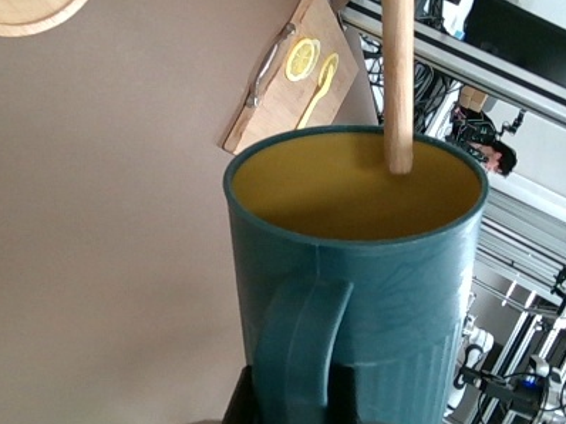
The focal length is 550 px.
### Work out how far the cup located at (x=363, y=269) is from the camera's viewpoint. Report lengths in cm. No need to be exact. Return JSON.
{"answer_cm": 13}

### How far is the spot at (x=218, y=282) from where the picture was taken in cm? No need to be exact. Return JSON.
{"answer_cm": 95}

